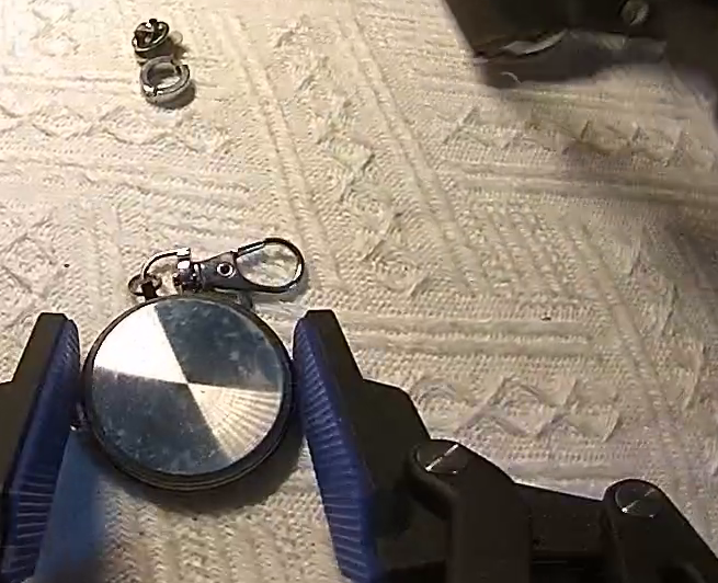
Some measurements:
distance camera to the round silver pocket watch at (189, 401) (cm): 12
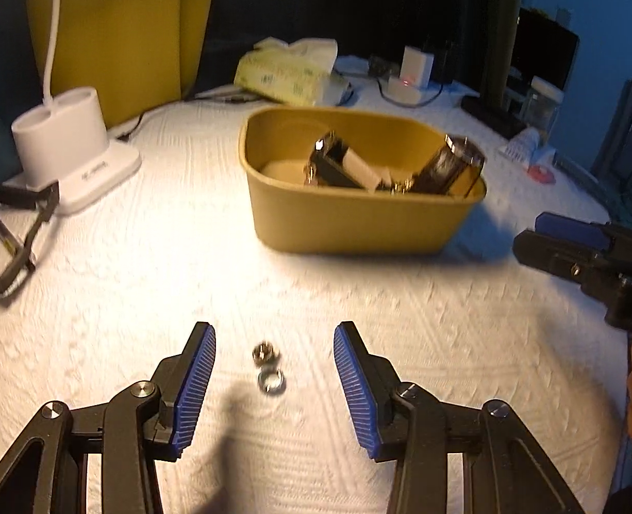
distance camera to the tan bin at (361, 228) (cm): 18
